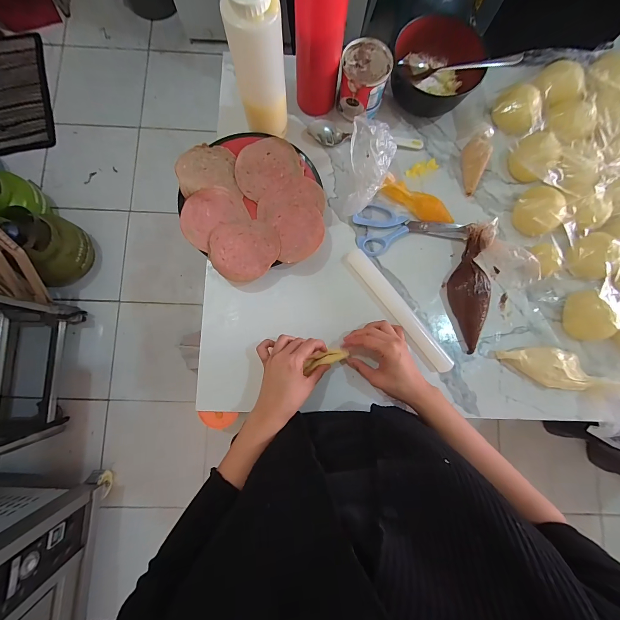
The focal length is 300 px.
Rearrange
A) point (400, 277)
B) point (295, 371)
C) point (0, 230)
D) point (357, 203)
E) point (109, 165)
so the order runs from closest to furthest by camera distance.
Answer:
1. point (295, 371)
2. point (357, 203)
3. point (400, 277)
4. point (0, 230)
5. point (109, 165)

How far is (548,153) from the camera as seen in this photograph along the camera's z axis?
17.96 inches

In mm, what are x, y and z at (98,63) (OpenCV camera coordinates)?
(-997, -1164, 1420)

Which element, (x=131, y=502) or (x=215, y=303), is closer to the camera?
(x=215, y=303)

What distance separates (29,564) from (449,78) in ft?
4.871

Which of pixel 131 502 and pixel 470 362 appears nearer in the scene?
pixel 470 362

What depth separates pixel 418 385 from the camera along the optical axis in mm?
388

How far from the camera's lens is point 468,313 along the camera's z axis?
0.451 m

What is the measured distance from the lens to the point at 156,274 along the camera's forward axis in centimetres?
133.6

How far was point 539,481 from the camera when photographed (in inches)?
57.07

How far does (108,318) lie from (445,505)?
4.700ft

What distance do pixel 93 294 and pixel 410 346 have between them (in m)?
1.355

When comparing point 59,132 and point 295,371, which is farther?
point 59,132

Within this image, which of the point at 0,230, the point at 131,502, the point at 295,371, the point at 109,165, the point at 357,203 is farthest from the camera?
the point at 109,165

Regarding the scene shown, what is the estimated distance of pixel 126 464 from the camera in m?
1.222

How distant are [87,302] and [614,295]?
161.0 cm

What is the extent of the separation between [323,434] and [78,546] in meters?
1.157

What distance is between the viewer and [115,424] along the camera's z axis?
4.059 feet

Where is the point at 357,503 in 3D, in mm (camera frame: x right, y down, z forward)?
(36, 148, 230)

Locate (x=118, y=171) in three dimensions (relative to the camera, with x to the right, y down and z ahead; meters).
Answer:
(-0.865, -0.627, 1.359)

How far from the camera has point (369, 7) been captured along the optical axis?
1293 millimetres

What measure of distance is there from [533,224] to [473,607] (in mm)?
486

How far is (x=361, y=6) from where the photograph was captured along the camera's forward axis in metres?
1.281
